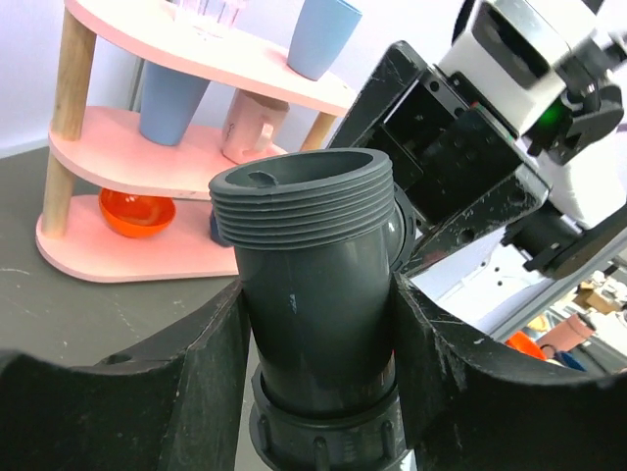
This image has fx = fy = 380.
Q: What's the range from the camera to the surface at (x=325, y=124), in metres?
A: approx. 0.642m
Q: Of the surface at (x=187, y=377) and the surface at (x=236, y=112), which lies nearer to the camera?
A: the surface at (x=187, y=377)
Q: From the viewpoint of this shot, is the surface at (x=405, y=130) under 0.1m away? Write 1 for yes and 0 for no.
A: 0
